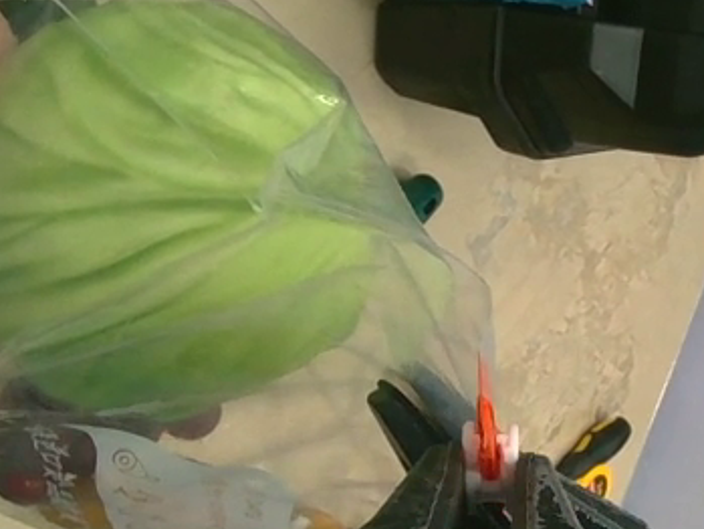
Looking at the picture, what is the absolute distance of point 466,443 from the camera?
5.79 inches

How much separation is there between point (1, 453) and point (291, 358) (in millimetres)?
70

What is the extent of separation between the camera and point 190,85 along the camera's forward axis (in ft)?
0.651

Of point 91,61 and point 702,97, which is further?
point 702,97

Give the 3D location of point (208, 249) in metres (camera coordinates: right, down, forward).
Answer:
(-0.029, -0.003, 0.193)

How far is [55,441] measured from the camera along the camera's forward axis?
0.680 ft

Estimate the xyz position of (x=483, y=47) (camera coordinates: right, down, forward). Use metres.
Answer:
(0.059, -0.095, 0.385)

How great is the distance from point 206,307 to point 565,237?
0.483m

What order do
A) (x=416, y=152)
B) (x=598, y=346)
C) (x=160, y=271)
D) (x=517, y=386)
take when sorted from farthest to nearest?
(x=598, y=346), (x=517, y=386), (x=416, y=152), (x=160, y=271)

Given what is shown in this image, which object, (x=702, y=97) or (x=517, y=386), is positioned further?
(x=517, y=386)

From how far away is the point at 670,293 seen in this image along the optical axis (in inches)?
30.72

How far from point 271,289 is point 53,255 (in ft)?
0.145

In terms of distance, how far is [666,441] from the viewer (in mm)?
868

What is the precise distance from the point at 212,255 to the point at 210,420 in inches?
1.53

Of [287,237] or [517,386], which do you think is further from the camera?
[517,386]

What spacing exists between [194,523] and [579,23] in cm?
25.1

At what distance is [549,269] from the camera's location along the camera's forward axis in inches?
25.00

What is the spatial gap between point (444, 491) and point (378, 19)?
0.389 m

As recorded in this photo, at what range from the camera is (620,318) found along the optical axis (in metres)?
0.727

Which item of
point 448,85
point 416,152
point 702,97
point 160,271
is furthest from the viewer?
point 416,152

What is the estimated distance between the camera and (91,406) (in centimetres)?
20.4

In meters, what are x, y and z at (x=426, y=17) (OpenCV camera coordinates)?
(0.038, -0.121, 0.436)

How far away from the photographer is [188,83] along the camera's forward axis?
19.9cm
